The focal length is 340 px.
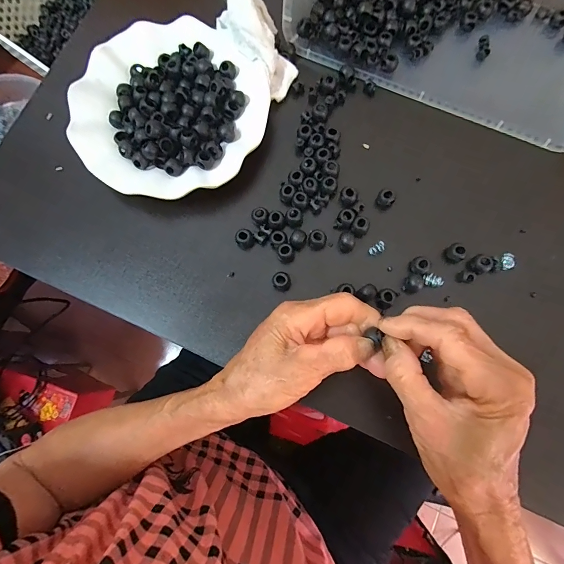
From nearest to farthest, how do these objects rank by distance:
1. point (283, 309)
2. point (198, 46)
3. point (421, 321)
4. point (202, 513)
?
point (421, 321) < point (283, 309) < point (202, 513) < point (198, 46)

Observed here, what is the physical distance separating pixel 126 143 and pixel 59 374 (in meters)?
0.67

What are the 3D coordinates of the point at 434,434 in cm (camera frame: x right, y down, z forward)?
(8.6, 8.6, 19.3)

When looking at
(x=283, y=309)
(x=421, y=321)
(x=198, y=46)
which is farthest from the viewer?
(x=198, y=46)

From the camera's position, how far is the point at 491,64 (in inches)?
13.26

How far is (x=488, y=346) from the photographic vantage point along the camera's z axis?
0.693ft

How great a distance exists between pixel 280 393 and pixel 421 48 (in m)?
0.34

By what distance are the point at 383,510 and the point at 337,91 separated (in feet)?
1.63

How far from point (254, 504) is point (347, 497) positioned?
17.6 cm

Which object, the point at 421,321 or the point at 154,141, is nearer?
the point at 421,321

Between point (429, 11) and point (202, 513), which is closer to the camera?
point (202, 513)

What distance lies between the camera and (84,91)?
1.059 feet

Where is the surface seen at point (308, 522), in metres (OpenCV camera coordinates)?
(0.029, 0.263, 0.375)

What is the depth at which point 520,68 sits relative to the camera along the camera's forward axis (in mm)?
331

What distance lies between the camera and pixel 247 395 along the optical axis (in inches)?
8.77

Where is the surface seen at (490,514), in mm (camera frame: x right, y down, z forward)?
(115, 129, 189)

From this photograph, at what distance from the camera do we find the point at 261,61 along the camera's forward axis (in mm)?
315

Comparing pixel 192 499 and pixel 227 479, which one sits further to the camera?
pixel 227 479

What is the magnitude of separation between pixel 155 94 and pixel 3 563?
35.4cm

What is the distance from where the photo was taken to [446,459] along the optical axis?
190mm

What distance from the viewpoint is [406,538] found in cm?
61.4

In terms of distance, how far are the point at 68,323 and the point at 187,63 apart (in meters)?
1.22

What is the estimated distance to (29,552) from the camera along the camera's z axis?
0.22m
